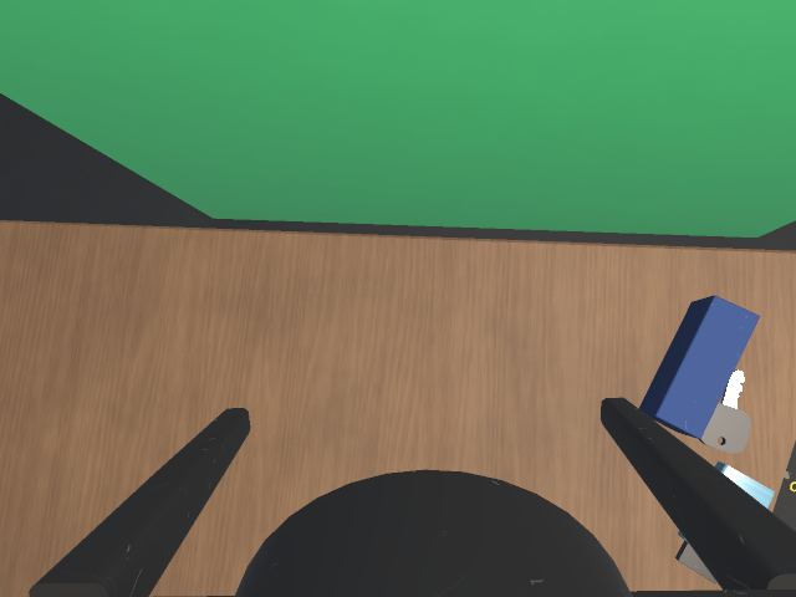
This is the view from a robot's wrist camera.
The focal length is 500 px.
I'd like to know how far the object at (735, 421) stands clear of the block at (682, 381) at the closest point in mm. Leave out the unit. 6
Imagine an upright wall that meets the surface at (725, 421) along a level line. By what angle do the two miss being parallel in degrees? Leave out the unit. 90
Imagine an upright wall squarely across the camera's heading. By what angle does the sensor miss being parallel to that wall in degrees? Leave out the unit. 79
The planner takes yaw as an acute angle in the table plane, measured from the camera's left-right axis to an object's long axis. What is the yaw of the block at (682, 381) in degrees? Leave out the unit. 62
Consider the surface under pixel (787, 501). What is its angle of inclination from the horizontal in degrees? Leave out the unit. 14
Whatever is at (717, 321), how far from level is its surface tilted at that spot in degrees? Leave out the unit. 0
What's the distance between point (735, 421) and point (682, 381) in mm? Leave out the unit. 44
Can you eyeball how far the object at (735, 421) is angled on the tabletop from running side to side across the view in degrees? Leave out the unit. 71
